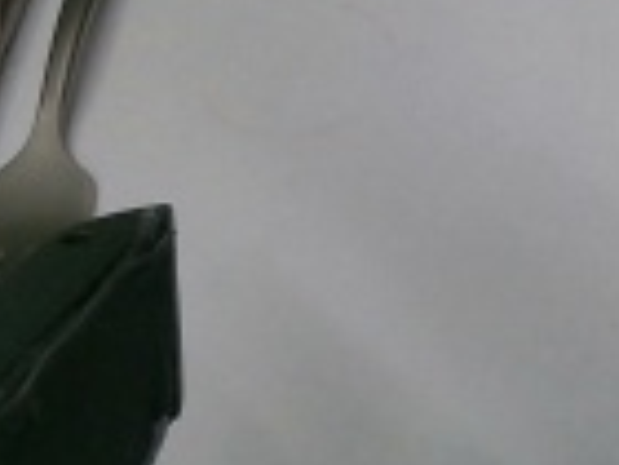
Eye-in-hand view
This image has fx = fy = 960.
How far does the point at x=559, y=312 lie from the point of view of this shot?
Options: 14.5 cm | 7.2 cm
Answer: 14.5 cm
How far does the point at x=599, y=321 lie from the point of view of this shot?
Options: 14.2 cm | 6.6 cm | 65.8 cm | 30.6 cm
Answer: 14.2 cm
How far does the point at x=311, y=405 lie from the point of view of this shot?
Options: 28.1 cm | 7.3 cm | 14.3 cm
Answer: 14.3 cm
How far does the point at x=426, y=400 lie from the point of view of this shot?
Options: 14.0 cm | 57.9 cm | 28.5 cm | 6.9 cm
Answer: 14.0 cm
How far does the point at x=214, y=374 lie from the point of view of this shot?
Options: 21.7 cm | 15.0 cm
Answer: 15.0 cm
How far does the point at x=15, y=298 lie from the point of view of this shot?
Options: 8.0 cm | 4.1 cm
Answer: 8.0 cm
